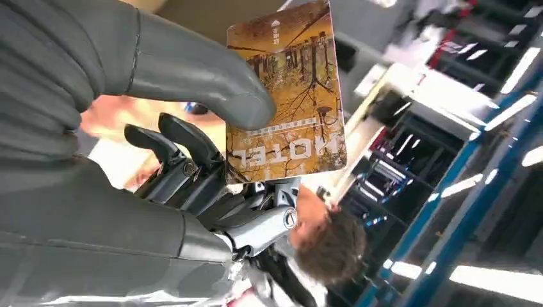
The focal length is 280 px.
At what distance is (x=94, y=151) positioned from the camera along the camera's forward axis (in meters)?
0.529

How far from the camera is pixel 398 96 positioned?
288.1 centimetres

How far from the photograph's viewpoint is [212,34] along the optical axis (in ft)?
1.221

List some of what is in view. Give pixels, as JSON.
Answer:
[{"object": "card", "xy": [291, 96]}]

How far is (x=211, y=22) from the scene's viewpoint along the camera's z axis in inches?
15.14

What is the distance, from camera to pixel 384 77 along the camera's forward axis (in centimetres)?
265.5

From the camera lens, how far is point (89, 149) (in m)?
0.507

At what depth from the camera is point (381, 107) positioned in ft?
9.564
